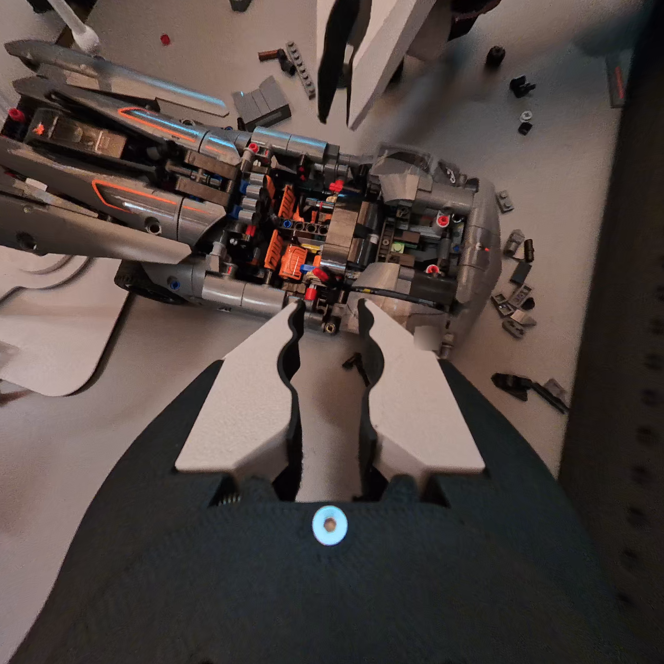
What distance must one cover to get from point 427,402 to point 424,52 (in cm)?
19.1

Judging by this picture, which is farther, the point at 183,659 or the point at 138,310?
the point at 138,310

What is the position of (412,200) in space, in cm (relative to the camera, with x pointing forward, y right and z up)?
(16.0, 4.6, 7.6)

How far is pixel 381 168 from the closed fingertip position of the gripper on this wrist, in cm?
9.2

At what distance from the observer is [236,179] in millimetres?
157

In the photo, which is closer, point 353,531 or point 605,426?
point 353,531

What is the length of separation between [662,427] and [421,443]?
187mm

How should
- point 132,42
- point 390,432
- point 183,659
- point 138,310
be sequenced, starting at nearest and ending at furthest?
point 183,659
point 390,432
point 138,310
point 132,42

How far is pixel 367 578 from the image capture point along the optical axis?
43 millimetres

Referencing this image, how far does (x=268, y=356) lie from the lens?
95mm

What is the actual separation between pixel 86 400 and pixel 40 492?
0.067 meters

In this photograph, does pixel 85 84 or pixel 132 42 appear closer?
pixel 85 84

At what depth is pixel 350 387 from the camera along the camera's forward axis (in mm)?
195

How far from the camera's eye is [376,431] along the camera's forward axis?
0.070 m

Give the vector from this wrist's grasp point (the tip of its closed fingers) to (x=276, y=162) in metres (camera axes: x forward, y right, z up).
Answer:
(0.033, -0.037, 0.097)

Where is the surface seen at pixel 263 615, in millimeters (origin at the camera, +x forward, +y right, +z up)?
(40, -10, -40)

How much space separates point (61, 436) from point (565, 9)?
20.90 inches

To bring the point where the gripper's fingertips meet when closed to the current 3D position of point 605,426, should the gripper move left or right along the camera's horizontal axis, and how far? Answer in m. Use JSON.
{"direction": "right", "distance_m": 0.159}

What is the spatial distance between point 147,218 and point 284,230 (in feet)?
0.247

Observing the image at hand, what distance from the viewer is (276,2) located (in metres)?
0.266

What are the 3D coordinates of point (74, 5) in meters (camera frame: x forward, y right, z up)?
(0.289, -0.267, 0.339)

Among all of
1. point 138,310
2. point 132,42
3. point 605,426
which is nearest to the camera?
point 605,426

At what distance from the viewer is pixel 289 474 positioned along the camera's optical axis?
18.6 cm

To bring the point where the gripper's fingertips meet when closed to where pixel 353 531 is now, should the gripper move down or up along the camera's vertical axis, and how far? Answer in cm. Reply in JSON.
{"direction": "down", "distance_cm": 5.0}

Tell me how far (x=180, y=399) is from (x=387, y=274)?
4.55 inches

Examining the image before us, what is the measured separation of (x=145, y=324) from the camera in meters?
0.216

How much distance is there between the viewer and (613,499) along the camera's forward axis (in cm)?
15.2
